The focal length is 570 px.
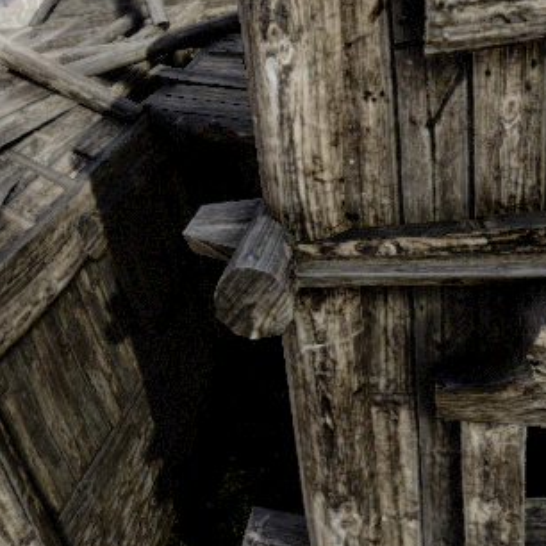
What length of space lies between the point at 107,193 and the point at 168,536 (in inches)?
209

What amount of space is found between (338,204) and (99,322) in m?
5.67

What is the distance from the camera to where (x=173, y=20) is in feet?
46.4

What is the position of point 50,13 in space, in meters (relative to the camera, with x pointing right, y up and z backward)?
(-7.36, 8.58, -17.01)

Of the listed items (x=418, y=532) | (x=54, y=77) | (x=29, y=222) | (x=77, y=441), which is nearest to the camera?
(x=418, y=532)

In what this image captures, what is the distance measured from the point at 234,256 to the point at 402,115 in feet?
2.64

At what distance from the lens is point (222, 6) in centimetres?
1578

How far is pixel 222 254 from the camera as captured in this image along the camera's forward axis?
2.52 meters

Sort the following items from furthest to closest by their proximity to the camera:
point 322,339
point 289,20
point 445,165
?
point 322,339 → point 445,165 → point 289,20

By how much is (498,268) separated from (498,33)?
764 mm

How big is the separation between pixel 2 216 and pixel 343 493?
16.2 ft

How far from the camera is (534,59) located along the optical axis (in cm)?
184

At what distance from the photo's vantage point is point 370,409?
110 inches

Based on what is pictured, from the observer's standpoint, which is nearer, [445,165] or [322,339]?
[445,165]

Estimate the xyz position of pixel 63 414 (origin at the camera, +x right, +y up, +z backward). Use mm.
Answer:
(-2453, -1598, -6761)

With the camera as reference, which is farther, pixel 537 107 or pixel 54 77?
pixel 54 77

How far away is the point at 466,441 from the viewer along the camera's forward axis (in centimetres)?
269

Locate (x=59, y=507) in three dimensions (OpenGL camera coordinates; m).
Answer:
(-2.45, -2.59, -6.79)

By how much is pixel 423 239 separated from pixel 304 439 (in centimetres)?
128

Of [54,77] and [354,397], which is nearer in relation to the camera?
[354,397]

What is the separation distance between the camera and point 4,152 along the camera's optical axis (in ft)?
22.4

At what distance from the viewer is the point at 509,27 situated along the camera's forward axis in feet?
5.64

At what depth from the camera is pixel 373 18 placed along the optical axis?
1.85 metres
